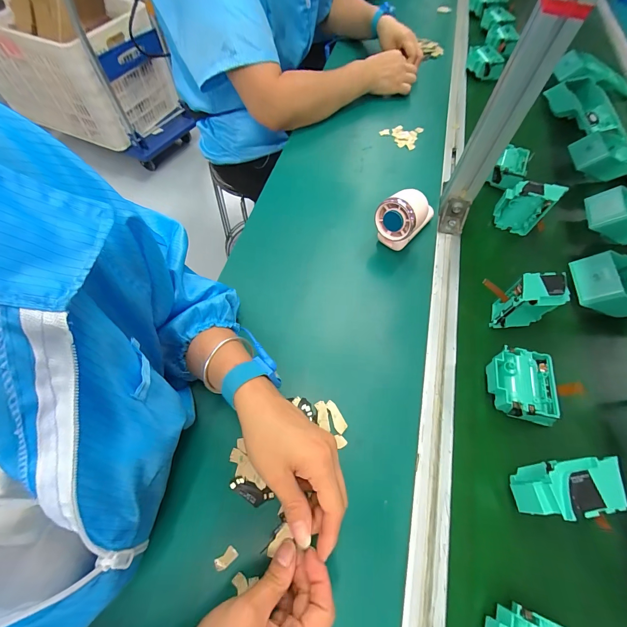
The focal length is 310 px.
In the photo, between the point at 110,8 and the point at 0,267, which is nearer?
the point at 0,267

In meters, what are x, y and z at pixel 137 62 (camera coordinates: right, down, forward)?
(-0.742, -1.056, 1.296)

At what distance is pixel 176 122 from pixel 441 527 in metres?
1.942

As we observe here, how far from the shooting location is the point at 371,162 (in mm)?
588

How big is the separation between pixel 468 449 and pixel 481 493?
45 mm

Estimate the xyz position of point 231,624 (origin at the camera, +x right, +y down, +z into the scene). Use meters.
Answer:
(-0.056, 0.212, 0.209)

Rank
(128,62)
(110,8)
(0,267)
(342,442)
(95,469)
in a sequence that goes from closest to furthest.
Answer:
1. (0,267)
2. (95,469)
3. (342,442)
4. (128,62)
5. (110,8)

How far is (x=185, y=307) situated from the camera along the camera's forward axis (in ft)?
1.024

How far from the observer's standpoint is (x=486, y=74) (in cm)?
74.7

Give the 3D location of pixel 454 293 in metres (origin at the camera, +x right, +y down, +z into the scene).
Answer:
(0.204, -0.030, 0.445)

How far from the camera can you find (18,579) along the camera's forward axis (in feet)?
0.589

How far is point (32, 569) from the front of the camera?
0.608ft

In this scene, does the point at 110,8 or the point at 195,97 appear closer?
the point at 195,97

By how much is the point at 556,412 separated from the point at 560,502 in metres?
0.104

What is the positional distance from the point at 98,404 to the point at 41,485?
1.94 inches

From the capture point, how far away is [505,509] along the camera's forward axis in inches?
12.79

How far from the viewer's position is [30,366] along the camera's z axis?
14.7 cm

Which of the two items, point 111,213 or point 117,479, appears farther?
point 117,479

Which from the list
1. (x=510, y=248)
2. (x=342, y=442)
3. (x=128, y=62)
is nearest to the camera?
(x=342, y=442)

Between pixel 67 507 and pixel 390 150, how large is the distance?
2.213 feet

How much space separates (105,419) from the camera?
0.201m

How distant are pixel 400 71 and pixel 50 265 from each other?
769 mm

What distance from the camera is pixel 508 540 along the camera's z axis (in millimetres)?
311
